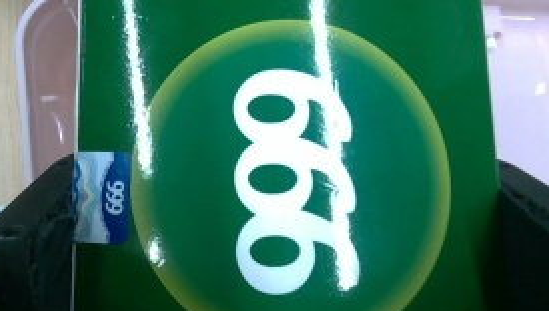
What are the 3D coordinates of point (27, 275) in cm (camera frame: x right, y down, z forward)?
(-3.6, 1.8, 6.1)

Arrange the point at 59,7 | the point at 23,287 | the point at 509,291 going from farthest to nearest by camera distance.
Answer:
the point at 59,7
the point at 509,291
the point at 23,287

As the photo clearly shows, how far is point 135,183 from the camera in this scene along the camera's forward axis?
3.00 inches

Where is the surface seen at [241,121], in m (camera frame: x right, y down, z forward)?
(-0.006, -0.006, 0.078)

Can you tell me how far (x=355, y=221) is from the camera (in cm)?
8.0

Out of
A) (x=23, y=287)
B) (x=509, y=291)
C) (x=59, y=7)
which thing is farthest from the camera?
(x=59, y=7)

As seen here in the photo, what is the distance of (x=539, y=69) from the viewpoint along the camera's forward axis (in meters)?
0.276

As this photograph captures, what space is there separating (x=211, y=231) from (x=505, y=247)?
53 millimetres

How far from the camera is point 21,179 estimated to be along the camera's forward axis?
26.9 centimetres

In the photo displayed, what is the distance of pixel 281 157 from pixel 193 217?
0.019m

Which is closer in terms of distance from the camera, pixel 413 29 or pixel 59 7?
pixel 413 29

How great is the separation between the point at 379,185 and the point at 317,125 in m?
0.016

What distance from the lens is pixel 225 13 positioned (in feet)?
0.260

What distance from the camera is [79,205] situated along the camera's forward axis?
0.076 m

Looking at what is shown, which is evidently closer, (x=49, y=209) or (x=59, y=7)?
(x=49, y=209)

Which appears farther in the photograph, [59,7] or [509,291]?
[59,7]

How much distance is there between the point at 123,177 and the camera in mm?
76

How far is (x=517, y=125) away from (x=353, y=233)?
9.11 inches

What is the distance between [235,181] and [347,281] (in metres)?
0.027

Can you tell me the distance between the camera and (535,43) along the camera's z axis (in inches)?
10.88

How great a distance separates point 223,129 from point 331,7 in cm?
3.0

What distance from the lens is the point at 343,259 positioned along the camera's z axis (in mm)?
79

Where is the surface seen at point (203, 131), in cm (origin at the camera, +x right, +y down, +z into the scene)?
(-1.3, -0.4, 7.8)
